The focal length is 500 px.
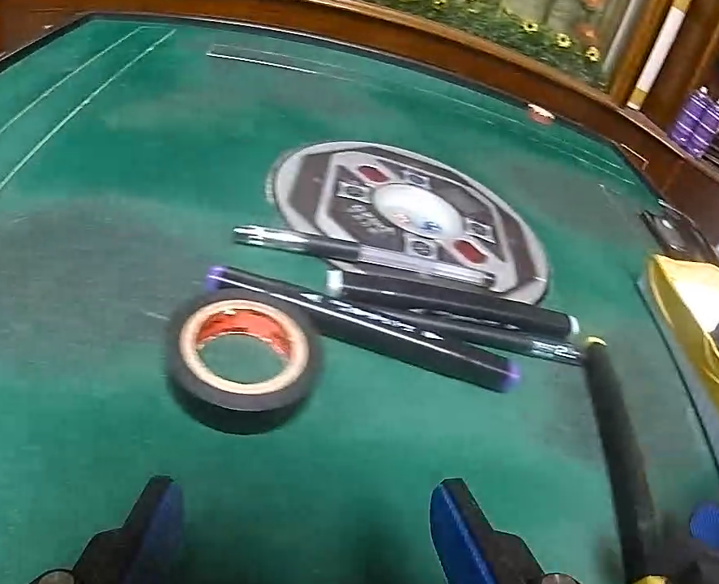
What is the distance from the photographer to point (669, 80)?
1.335 m

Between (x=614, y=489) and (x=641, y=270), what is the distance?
26.4 cm

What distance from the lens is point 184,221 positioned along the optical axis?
0.251 metres

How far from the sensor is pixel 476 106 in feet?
1.934

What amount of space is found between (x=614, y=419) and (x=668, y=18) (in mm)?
1646

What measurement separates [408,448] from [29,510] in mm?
141

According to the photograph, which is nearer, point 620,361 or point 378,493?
point 378,493

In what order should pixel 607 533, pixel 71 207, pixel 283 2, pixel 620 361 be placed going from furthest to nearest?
1. pixel 283 2
2. pixel 620 361
3. pixel 71 207
4. pixel 607 533

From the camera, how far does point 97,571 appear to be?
6.7 centimetres

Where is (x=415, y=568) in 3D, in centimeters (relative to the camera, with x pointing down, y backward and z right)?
(9.3, -15.0, 2.1)

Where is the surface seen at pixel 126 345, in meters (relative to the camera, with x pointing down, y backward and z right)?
(0.020, -0.183, -0.093)

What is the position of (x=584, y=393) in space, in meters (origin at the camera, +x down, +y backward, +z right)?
(0.051, -0.247, 0.123)

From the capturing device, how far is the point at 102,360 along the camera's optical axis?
17.4cm

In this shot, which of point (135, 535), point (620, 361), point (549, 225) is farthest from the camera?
point (549, 225)

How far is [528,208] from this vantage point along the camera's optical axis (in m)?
0.402

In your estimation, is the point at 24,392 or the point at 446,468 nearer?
the point at 24,392

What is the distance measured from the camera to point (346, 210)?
0.303 m

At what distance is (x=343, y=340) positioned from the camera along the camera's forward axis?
0.218 meters

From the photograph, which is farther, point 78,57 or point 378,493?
point 78,57

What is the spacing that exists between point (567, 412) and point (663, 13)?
1.526 metres

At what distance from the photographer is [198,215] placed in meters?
0.259

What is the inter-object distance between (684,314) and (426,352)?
0.733 feet

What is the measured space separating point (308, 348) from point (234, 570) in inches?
3.46
